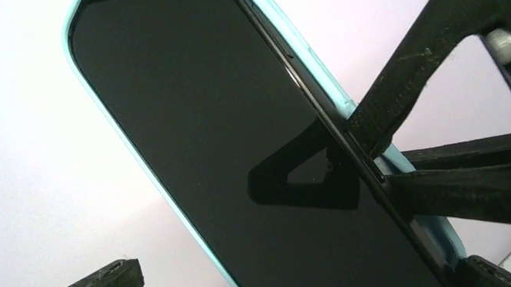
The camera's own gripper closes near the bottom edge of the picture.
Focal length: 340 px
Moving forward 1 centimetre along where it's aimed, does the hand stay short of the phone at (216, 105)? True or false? true
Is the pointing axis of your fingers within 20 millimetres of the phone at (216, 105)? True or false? false
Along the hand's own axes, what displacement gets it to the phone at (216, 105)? 24 millimetres to the left, 42 millimetres up and 26 millimetres forward
